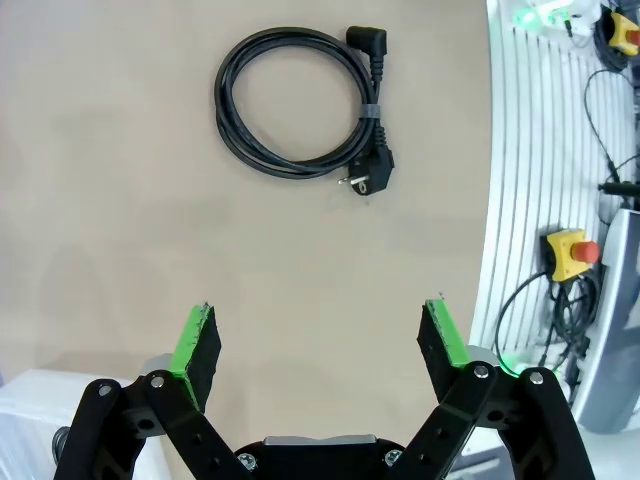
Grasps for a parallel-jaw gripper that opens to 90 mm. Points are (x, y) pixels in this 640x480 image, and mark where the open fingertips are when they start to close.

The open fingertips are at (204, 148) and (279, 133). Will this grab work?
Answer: Yes

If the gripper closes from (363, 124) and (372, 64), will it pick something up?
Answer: No

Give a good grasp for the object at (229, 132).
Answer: [[341, 97], [389, 105]]

